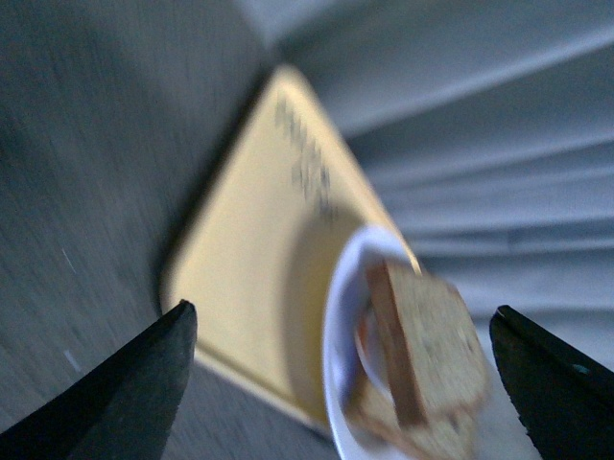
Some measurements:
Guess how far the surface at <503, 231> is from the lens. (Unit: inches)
approximately 17.0 in
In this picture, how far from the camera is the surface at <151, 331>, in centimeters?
approximately 8.7 cm
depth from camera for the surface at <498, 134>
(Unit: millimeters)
approximately 327 mm
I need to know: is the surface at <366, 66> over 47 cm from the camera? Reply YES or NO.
NO
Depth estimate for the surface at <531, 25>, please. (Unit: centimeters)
approximately 24.4 cm
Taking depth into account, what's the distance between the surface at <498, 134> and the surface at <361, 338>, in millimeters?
approximately 209 mm
